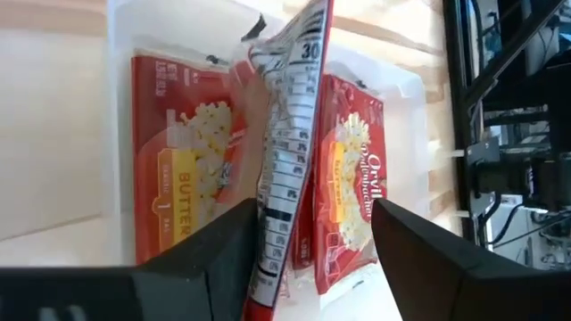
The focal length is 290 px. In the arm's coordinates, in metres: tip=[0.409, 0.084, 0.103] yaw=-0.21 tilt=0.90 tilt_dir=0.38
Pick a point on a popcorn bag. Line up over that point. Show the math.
Popcorn bag: at (287, 152)
Spot straight below the gripper: (204, 202)
Error right in the image ≈ -0.021 m, ignoring height (the point only appears right of the landing spot because of the viewpoint)
Error up in the image ≈ 0.020 m
Image right, in the arm's axes = (cos(yaw), sin(yaw)) = (cos(-0.21), sin(-0.21)) = (0.978, -0.208)
Image up, in the arm's axes = (-sin(yaw), cos(yaw)) = (0.208, 0.978)
Move = error right · image right + error up · image up = -0.021 · (0.978, -0.208) + 0.020 · (0.208, 0.978) = (-0.016, 0.024) m
Goal = tip + move = (0.409, 0.084) + (-0.016, 0.024) = (0.393, 0.108) m
Length of the move = √((-0.016)² + 0.024²) = 0.029 m
Lined up before moving (within 0.02 m)? 0.029 ≥ 0.02, so no
